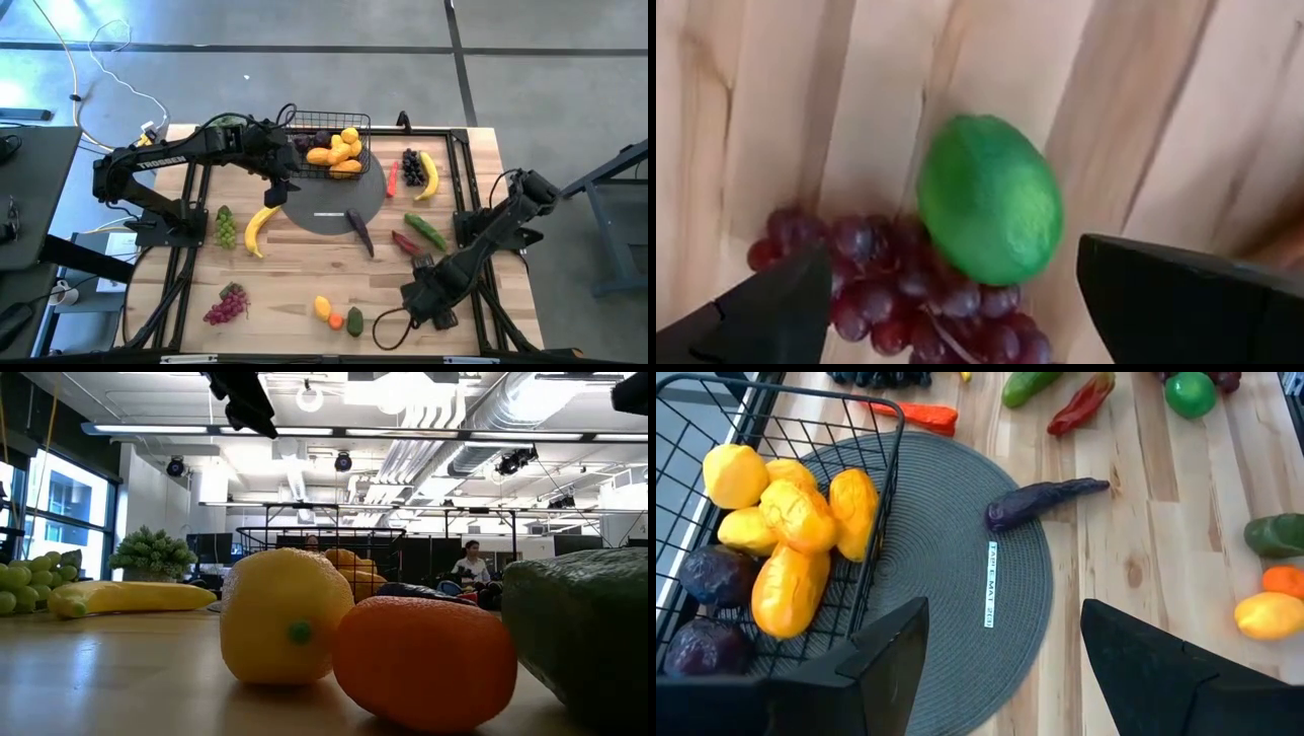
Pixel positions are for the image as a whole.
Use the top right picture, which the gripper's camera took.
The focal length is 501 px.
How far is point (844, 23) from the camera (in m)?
0.196
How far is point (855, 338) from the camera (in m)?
0.206
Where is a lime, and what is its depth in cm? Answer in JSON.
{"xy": [993, 198], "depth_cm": 16.7}
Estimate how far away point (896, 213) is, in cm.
22.2
